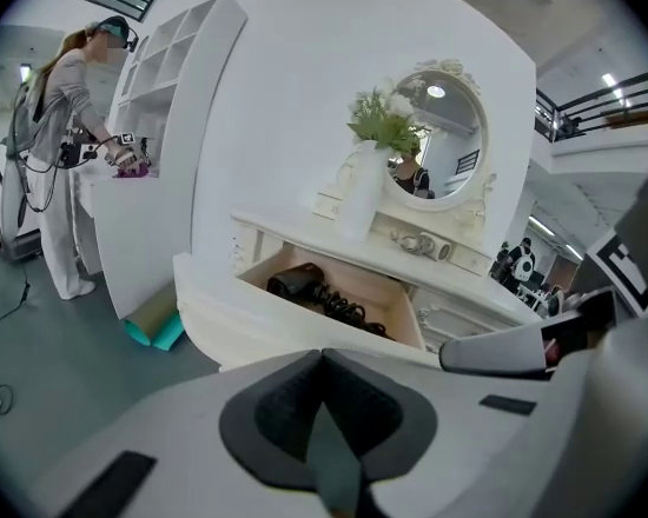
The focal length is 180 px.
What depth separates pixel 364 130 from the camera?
32.5cm

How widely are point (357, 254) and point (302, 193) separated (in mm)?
518

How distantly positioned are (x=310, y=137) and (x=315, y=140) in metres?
0.029

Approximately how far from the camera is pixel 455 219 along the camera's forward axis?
618mm

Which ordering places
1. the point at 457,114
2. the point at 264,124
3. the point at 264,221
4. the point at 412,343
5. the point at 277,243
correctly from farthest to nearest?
the point at 264,124, the point at 457,114, the point at 277,243, the point at 264,221, the point at 412,343

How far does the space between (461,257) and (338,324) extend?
61.1 cm

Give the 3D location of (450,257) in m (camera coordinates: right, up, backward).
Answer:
(0.462, 0.006, -0.572)

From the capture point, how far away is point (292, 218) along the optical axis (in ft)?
1.591

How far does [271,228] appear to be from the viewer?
381 mm

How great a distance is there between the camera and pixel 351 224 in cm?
40.0

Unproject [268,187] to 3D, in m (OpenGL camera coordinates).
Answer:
(-0.267, 0.342, -0.792)

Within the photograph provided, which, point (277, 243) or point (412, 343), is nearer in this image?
point (412, 343)

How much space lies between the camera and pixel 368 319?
38.6 centimetres

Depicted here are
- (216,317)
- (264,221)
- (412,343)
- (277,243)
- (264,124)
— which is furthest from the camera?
(264,124)

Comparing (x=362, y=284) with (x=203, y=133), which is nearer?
(x=362, y=284)

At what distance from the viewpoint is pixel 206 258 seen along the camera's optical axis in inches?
40.53

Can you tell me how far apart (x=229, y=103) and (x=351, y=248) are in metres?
1.055

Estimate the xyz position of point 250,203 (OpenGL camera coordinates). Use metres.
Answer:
(-0.374, 0.285, -0.840)

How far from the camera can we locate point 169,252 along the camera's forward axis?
866mm

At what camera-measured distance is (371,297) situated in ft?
1.457

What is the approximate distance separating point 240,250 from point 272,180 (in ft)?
1.584

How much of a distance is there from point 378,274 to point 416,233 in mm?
275

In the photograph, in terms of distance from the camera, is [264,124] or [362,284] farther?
[264,124]
